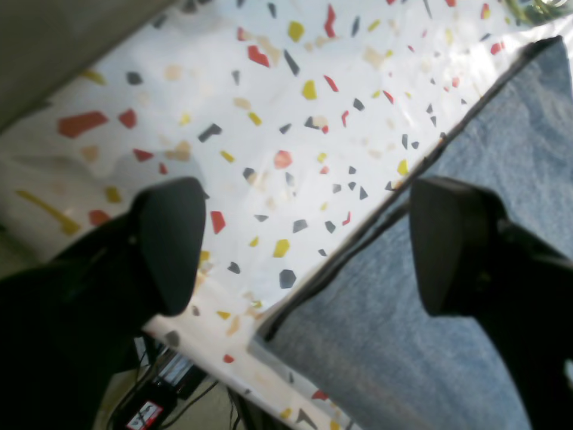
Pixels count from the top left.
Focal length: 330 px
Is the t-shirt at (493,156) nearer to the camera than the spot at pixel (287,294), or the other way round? The spot at pixel (287,294), it seems.
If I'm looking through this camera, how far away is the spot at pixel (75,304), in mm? Somewhere near 64 millimetres.
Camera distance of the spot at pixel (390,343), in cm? 26.8 centimetres.
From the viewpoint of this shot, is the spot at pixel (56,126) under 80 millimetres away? no
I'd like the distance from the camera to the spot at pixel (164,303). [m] 0.086 metres, roughly.
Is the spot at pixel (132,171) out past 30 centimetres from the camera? no
